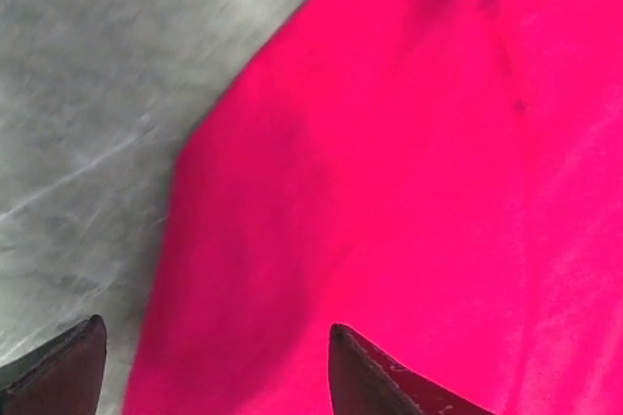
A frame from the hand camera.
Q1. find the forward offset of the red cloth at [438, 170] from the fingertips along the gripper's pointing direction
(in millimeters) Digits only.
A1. 49

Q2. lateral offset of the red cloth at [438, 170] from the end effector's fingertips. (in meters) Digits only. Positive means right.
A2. +0.068

